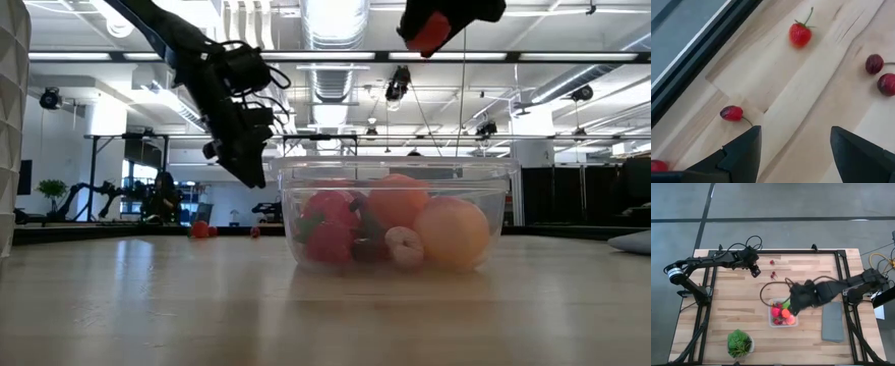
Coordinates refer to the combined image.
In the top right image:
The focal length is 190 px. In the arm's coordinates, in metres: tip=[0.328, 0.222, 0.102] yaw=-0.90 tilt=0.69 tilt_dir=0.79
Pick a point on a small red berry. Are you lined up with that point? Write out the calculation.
Small red berry: at (732, 114)
Going straight down, the gripper lands at: (798, 147)
Error right in the image ≈ -0.068 m
Error up in the image ≈ 0.033 m
Image right, in the arm's axes = (cos(yaw), sin(yaw)) = (cos(-0.90), sin(-0.90)) = (0.622, -0.783)
Image up, in the arm's axes = (-sin(yaw), cos(yaw)) = (0.783, 0.622)
Move = error right × image right + error up × image up = -0.068 × (0.622, -0.783) + 0.033 × (0.783, 0.622) = (-0.016, 0.074) m
New position = tip + move = (0.328, 0.222) + (-0.016, 0.074) = (0.312, 0.296) m
Distance to move = √((-0.016)² + 0.074²) = 0.076 m
Lined up (within 0.02 m)? 0.076 ≥ 0.02, so no
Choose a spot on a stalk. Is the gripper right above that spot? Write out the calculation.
Stalk: at (809, 16)
Going straight down, the gripper lands at: (798, 147)
Error right in the image ≈ 0.020 m
Error up in the image ≈ 0.152 m
Image right, in the arm's axes = (cos(yaw), sin(yaw)) = (cos(-0.90), sin(-0.90)) = (0.622, -0.783)
Image up, in the arm's axes = (-sin(yaw), cos(yaw)) = (0.783, 0.622)
Move = error right × image right + error up × image up = 0.020 × (0.622, -0.783) + 0.152 × (0.783, 0.622) = (0.131, 0.079) m
New position = tip + move = (0.328, 0.222) + (0.131, 0.079) = (0.459, 0.301) m
Distance to move = √(0.131² + 0.079²) = 0.153 m
Lined up (within 0.02 m)? 0.153 ≥ 0.02, so no
